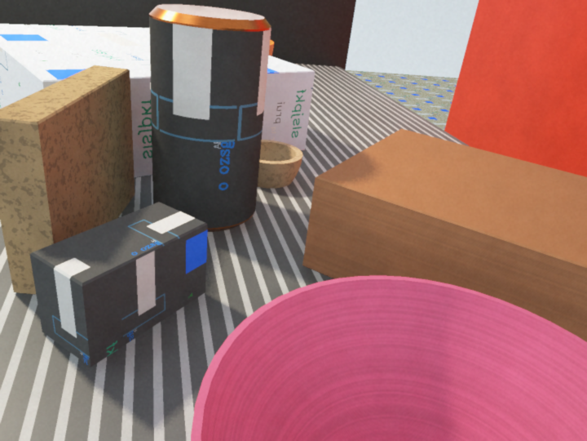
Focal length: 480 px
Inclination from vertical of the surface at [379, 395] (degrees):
38
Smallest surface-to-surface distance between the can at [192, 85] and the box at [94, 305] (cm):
4.1
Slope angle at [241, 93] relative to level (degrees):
90
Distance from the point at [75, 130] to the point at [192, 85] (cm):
6.3
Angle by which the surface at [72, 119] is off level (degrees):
90
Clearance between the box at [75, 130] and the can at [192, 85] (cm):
1.7
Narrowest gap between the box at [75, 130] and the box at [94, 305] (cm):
1.5
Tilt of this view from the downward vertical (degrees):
63
